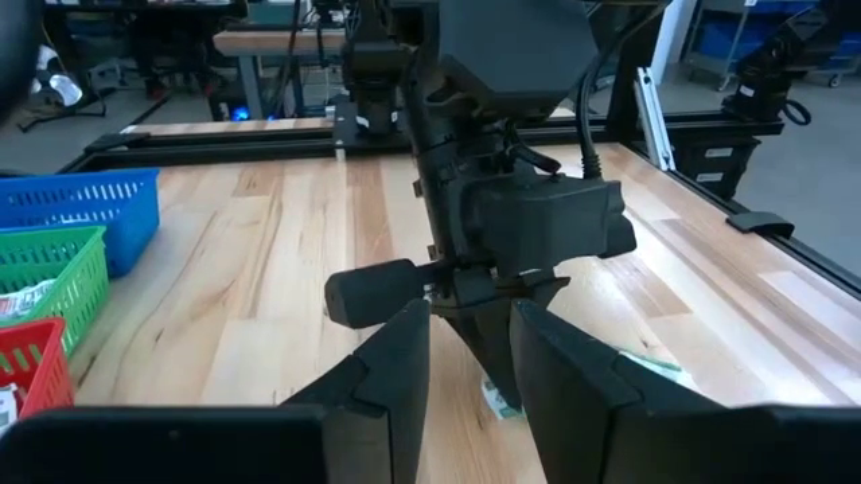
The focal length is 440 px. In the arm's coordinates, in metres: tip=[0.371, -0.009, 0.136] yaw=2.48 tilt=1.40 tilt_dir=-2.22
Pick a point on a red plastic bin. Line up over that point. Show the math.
Red plastic bin: pixel (31, 335)
Going straight down, the gripper lands: below the picture
Error right in the picture ~ -0.232 m
Error up in the picture ~ 0.092 m
Picture right, in the arm's axes = (cos(yaw), sin(yaw)) = (cos(2.48), sin(2.48)) = (-0.789, 0.614)
Picture up, in the arm's axes = (-sin(yaw), cos(yaw)) = (-0.614, -0.789)
Move = error right * picture right + error up * picture up = -0.232 * (-0.789, 0.614) + 0.092 * (-0.614, -0.789) = (0.127, -0.215) m
New position = tip + move = (0.371, -0.009) + (0.127, -0.215) = (0.498, -0.224) m
Distance to move = sqrt(0.127**2 + (-0.215)**2) = 0.250 m
Lined up before the move (within 0.02 m)? 0.250 >= 0.02, so no
